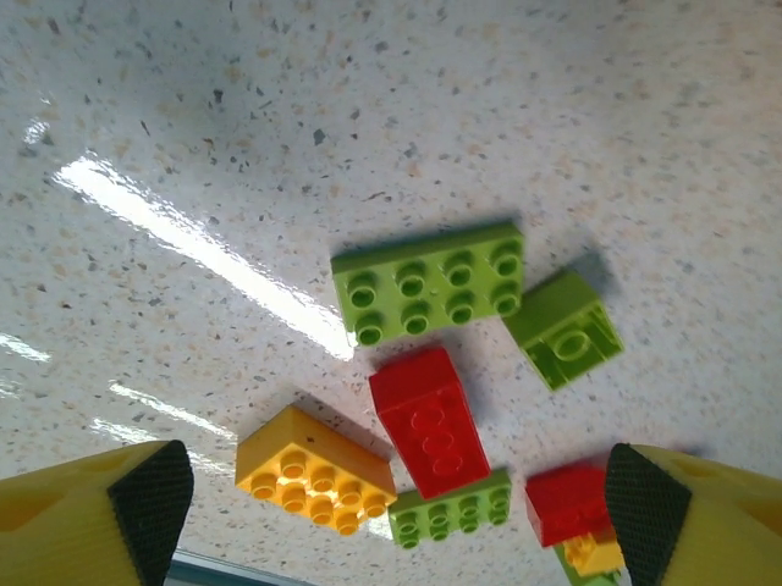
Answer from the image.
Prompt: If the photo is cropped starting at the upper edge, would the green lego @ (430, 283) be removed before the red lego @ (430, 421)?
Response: yes

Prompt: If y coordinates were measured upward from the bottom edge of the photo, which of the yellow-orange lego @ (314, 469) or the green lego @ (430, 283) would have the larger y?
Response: the green lego

